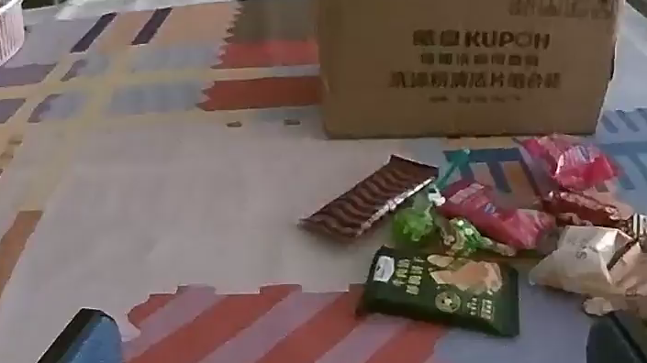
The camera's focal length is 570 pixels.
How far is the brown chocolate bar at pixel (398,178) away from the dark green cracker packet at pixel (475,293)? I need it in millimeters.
The distance from the brown chocolate bar at pixel (398,178) to the dark green cracker packet at pixel (475,293) is 112 millimeters.

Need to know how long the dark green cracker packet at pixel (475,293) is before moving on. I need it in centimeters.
Measured along its longest side, the dark green cracker packet at pixel (475,293) is about 8.6 centimeters.

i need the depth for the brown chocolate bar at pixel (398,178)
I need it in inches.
In this image, the depth of the brown chocolate bar at pixel (398,178) is roughly 15.3 inches.

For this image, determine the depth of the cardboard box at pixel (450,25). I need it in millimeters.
In this image, the depth of the cardboard box at pixel (450,25) is roughly 392 millimeters.

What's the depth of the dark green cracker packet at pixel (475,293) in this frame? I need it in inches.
The dark green cracker packet at pixel (475,293) appears at a camera distance of 11.9 inches.

